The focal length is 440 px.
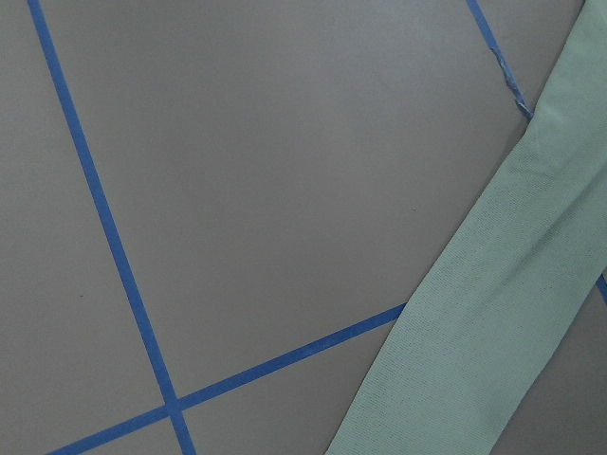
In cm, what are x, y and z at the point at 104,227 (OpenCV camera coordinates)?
(-17.0, -0.3, 37.7)

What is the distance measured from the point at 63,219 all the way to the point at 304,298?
0.713 ft

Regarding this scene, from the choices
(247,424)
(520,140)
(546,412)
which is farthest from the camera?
(520,140)

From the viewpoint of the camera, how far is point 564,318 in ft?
1.321

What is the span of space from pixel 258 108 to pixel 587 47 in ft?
1.132

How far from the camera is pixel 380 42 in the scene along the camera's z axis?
0.429 m

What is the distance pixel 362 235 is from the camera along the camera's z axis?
1.307ft

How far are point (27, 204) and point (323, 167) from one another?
0.846ft

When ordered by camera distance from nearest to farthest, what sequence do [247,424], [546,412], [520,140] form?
[247,424], [546,412], [520,140]

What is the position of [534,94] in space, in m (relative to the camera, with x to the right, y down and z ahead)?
(0.229, -0.135, 0.437)

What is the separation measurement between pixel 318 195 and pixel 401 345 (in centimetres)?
15.1

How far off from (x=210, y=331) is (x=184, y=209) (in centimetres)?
10.7

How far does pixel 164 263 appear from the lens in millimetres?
378

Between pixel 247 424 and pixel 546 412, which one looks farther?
pixel 546 412

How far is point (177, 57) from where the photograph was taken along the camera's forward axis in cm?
40.7

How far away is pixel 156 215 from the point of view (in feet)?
1.258

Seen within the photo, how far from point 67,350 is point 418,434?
0.301m

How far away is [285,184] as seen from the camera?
1.308 ft

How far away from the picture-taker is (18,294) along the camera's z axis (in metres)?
0.363

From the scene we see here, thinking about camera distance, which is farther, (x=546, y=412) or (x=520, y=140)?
(x=520, y=140)

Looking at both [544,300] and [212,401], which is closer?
[212,401]

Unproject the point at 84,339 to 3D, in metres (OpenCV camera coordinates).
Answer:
(-0.180, 0.090, 0.362)

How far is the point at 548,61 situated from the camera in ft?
1.458
